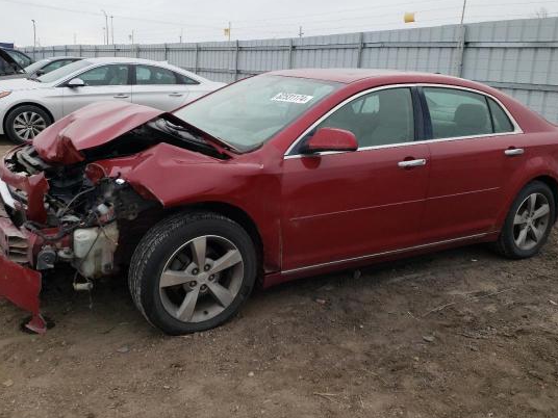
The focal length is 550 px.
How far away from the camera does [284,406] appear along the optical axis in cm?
273

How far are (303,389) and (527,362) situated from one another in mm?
1373

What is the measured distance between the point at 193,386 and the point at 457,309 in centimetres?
198

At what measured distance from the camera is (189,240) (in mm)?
3130

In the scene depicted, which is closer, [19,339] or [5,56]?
[19,339]

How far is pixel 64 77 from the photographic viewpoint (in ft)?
30.1

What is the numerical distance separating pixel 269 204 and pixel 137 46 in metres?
23.7

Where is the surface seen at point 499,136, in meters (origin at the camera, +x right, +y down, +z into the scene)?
(1.75, -0.58, 4.38)

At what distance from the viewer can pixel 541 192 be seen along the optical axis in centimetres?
474

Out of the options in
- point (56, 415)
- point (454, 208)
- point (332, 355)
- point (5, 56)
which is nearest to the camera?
point (56, 415)

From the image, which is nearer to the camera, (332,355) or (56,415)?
(56,415)

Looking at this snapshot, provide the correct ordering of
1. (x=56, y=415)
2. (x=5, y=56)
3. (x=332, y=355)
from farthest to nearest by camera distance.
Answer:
(x=5, y=56)
(x=332, y=355)
(x=56, y=415)

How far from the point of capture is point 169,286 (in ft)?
10.3

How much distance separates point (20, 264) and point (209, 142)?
4.18ft

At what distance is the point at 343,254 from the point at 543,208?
7.14 feet

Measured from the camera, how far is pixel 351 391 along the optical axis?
287 cm

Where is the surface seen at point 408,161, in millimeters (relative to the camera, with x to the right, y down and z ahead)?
(899, -329, 3823)

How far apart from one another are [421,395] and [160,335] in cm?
152

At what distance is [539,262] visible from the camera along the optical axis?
4.86 meters

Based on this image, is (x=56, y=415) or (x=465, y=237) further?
(x=465, y=237)

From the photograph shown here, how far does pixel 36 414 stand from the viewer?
2.60 m

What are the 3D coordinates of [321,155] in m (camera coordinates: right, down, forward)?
(0.27, -0.34, 3.49)

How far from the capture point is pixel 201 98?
15.2ft
